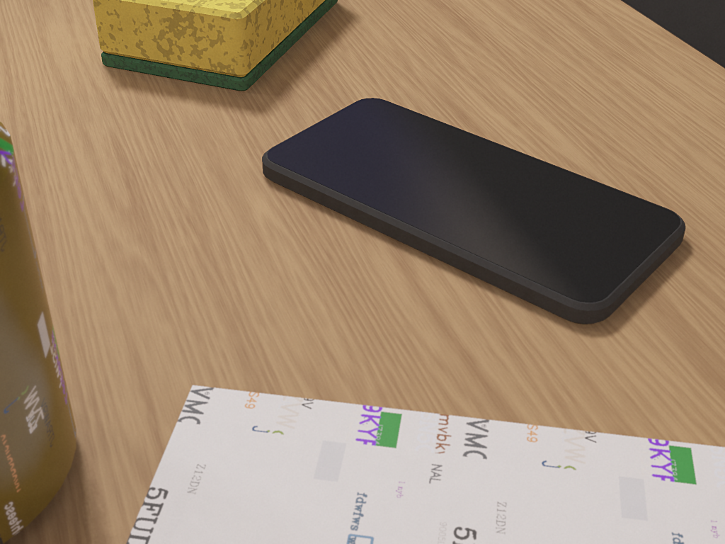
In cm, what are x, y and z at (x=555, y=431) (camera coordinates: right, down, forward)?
(5.1, 4.2, 26.5)

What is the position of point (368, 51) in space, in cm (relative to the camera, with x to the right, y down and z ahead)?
(0.3, -10.1, 45.7)

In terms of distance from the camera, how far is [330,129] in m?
0.380

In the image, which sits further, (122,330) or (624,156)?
(624,156)

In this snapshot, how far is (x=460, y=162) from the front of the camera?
36.2 cm

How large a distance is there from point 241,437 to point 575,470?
87mm

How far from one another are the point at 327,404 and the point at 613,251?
109 mm

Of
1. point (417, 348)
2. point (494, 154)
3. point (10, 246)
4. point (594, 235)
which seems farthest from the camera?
point (494, 154)

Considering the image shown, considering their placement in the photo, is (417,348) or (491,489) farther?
(417,348)

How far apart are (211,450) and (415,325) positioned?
0.075 meters

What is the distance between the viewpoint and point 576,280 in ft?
1.003

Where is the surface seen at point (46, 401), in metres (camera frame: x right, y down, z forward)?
(-0.072, 0.030, 0.227)

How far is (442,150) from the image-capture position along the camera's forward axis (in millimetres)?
368

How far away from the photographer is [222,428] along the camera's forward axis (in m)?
0.265

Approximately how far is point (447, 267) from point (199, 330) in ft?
0.272

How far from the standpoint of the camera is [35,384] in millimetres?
221

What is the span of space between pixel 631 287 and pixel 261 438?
125 mm

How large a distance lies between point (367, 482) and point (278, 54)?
248 millimetres

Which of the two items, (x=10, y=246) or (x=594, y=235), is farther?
(x=594, y=235)

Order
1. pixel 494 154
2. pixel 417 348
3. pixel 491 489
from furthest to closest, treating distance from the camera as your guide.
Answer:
1. pixel 494 154
2. pixel 417 348
3. pixel 491 489

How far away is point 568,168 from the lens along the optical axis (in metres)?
0.375

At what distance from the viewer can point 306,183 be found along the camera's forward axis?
1.152 feet

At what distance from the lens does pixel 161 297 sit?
310mm
